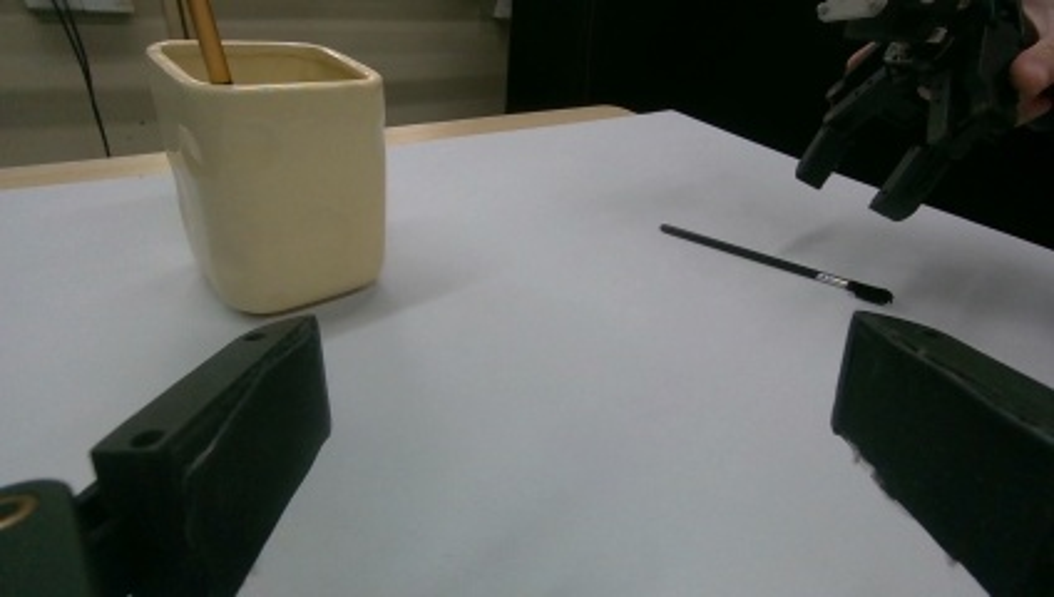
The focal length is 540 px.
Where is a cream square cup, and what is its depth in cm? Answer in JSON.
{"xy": [272, 138], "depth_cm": 21.4}
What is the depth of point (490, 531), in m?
0.19
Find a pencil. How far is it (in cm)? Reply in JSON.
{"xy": [868, 292], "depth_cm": 36.5}
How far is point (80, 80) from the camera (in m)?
1.11
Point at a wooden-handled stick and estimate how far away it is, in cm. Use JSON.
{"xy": [207, 43], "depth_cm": 19.0}
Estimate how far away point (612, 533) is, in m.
0.19
